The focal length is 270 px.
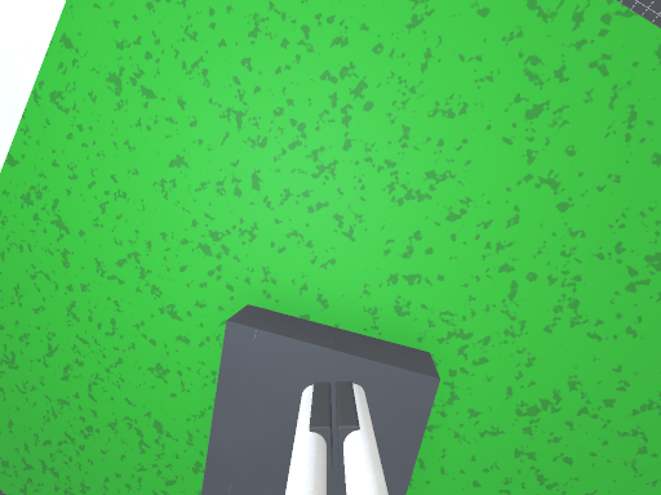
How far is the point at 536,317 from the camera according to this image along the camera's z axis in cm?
22.4

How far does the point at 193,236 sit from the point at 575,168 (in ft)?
1.078

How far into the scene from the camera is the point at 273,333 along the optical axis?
220 millimetres

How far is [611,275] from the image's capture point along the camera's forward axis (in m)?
0.211

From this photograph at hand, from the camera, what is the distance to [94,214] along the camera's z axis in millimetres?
278

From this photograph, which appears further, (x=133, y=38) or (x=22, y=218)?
(x=22, y=218)

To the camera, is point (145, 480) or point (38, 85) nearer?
point (38, 85)

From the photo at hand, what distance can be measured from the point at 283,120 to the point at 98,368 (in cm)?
33.7

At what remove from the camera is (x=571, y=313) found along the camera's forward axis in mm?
220

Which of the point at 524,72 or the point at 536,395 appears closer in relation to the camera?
the point at 524,72

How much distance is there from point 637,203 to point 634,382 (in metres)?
0.144

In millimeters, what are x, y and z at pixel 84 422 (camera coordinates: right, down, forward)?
(-289, 206, 319)

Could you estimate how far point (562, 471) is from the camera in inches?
9.36

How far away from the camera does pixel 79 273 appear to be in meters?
0.291

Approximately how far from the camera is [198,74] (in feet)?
0.793

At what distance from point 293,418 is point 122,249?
0.779 feet

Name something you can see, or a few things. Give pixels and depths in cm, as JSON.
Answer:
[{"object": "box", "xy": [275, 386], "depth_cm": 22.5}]

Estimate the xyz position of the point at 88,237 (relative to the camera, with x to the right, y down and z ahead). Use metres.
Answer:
(-0.253, -0.010, 0.283)
